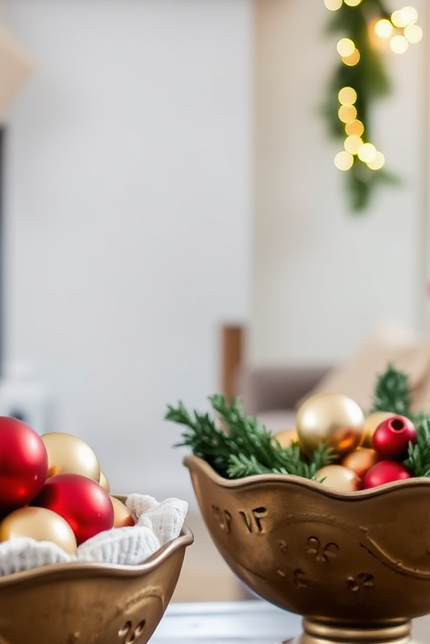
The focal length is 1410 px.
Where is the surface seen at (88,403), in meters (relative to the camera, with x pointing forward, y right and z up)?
(3.49, -0.31, -0.20)

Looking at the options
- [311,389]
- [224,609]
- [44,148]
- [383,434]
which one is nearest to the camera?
[383,434]

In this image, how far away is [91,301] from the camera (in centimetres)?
349

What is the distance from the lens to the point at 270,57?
3.74 meters

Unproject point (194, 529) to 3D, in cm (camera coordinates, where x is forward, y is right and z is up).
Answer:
(333, -5, -49)

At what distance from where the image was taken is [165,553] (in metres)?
0.77

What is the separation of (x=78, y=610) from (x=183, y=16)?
113 inches

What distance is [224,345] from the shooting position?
11.1 ft

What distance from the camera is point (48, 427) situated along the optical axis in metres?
3.29

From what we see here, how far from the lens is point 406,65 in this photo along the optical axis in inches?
150

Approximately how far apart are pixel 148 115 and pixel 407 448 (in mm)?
2619

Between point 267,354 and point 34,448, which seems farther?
point 267,354

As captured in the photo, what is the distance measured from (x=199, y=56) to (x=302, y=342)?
2.78 ft

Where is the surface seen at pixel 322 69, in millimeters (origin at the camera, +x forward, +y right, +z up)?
(3759, 286, 670)

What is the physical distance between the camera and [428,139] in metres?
3.84

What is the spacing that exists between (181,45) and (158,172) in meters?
0.32

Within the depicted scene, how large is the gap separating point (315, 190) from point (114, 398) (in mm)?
801

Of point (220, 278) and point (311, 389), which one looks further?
point (220, 278)

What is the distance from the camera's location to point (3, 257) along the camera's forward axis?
348 cm

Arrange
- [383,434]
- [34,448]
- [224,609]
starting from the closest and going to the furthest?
[34,448], [383,434], [224,609]

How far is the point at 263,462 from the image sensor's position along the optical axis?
96 cm

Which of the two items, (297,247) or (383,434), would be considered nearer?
(383,434)

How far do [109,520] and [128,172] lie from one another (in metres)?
2.72
